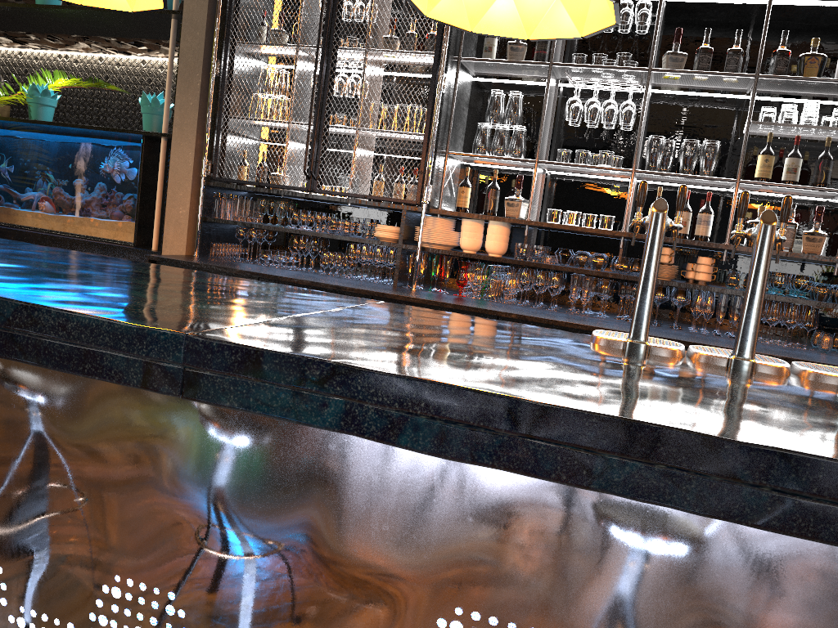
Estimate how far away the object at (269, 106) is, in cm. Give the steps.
Edges: (268, 93), (268, 120)
True span ≈ 19.0 cm
Span in the image = 120 - 93 = 27 px
Focal length ≈ 730 px
Depth = focal length · true span / span in the image = 730 · 19.0 / 27 = 513.7 cm
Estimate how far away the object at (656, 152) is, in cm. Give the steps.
Edges: (657, 135), (649, 170)
True span ≈ 21.3 cm
Span in the image = √((657 - 649)² + (170 - 135)²) = 36 px
Depth = focal length · true span / span in the image = 730 · 21.3 / 36 = 431.9 cm
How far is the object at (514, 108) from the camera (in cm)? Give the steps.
Edges: (513, 90), (513, 125)
True span ≈ 22.0 cm
Span in the image = 125 - 90 = 35 px
Depth = focal length · true span / span in the image = 730 · 22.0 / 35 = 458.9 cm
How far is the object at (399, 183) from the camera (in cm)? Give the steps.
Edges: (401, 166), (397, 199)
True span ≈ 22.1 cm
Span in the image = √((401 - 397)² + (199 - 166)²) = 33 px
Depth = focal length · true span / span in the image = 730 · 22.1 / 33 = 488.9 cm
